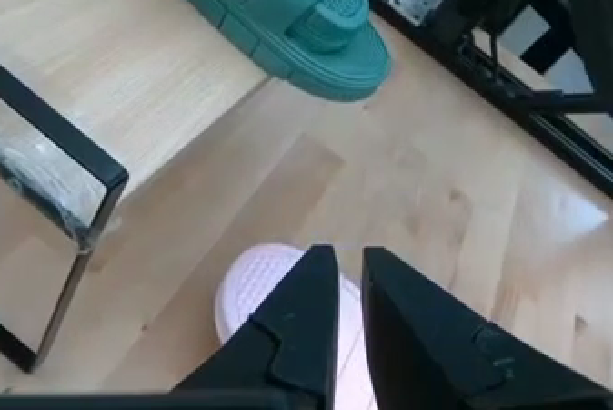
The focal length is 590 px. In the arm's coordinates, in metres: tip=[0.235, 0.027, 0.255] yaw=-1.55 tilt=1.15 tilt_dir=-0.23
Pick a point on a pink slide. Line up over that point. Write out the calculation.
Pink slide: at (262, 266)
Where the gripper would land: below the picture
Offset right in the picture ≈ 0.076 m
Offset up in the picture ≈ 0.150 m
Picture right, in the arm's axes = (cos(yaw), sin(yaw)) = (cos(-1.55), sin(-1.55)) = (0.021, -1.000)
Picture up, in the arm's axes = (-sin(yaw), cos(yaw)) = (1.000, 0.021)
Move = offset right · picture right + offset up · picture up = 0.076 · (0.021, -1.000) + 0.150 · (1.000, 0.021) = (0.152, -0.073) m
New position = tip + move = (0.235, 0.027) + (0.152, -0.073) = (0.387, -0.046) m
Length of the move = √(0.152² + (-0.073)²) = 0.169 m
Lined up already (within 0.02 m)? 0.169 ≥ 0.02, so no
